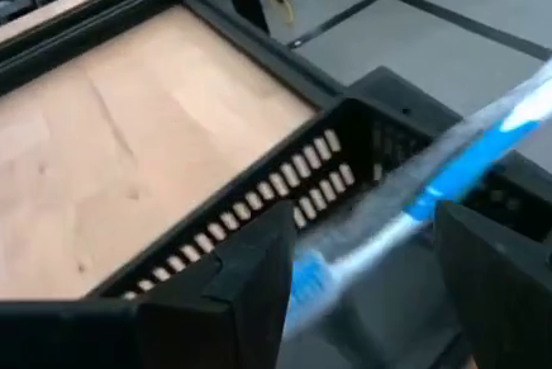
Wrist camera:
(1) How far off is the light-blue toothbrush seen at <472, 157> from whoever took this picture?
Solution: 14.7 cm
(2) the move, not forward, that aims the claw at the light-blue toothbrush seen at <472, 157>?
Solution: 4.3 cm to the right, 0.0 cm up
